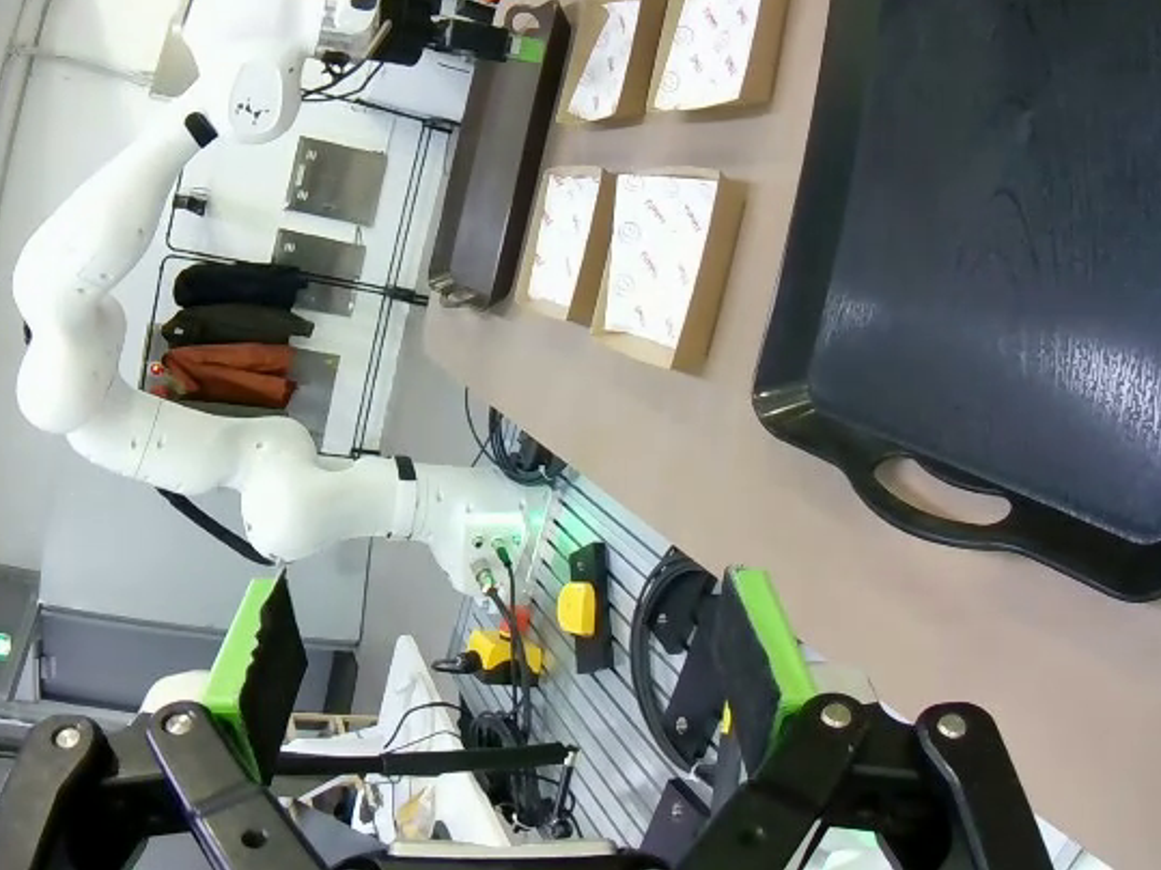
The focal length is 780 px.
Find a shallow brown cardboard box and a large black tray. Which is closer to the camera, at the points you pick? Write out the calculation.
Shallow brown cardboard box: at (599, 235), depth ≈ 70.2 cm
Large black tray: at (972, 324), depth ≈ 33.4 cm
Comparison: 33.4 < 70.2
Answer: large black tray
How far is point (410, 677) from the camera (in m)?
1.252
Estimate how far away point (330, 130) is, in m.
3.979
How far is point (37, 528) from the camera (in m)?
3.820
